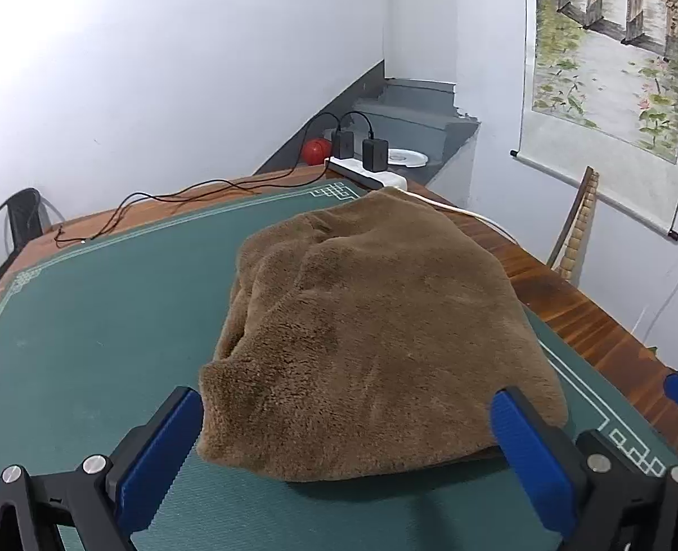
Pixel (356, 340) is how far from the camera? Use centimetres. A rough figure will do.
22
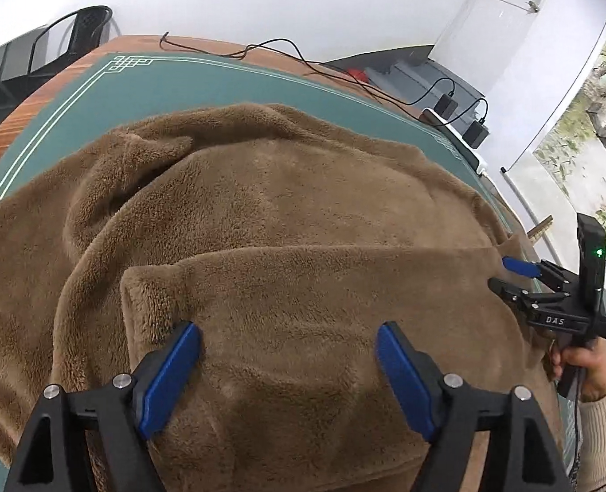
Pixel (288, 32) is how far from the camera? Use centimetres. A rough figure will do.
141
